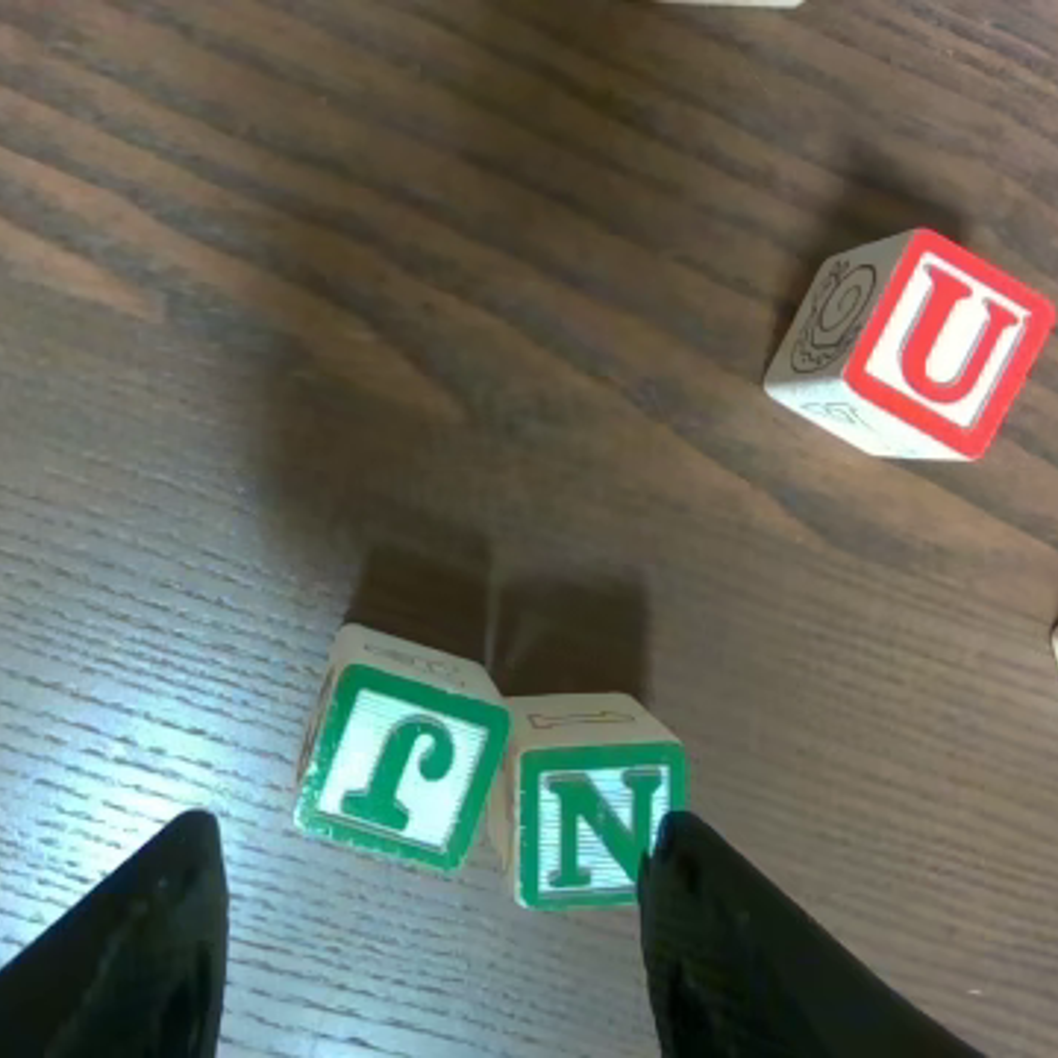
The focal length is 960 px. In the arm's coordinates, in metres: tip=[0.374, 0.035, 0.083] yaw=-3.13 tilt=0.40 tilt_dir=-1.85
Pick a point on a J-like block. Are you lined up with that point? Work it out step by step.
J-like block: pixel (401, 765)
Going straight down, the gripper lands at: (373, 709)
Gap right in the image ≈ 0.005 m
Gap up in the image ≈ -0.010 m
Image right, in the arm's axes = (cos(yaw), sin(yaw)) = (cos(-3.13), sin(-3.13)) = (-1.000, -0.012)
Image up, in the arm's axes = (-sin(yaw), cos(yaw)) = (0.012, -1.000)
Move = gap right · image right + gap up · image up = 0.005 · (-1.000, -0.012) + (-0.010) · (0.012, -1.000) = (-0.005, 0.010) m
Goal = tip + move = (0.374, 0.035) + (-0.005, 0.010) = (0.369, 0.045) m
Length of the move = √((-0.005)² + 0.010²) = 0.011 m
Lined up (within 0.02 m)? 0.011 < 0.02, so yes
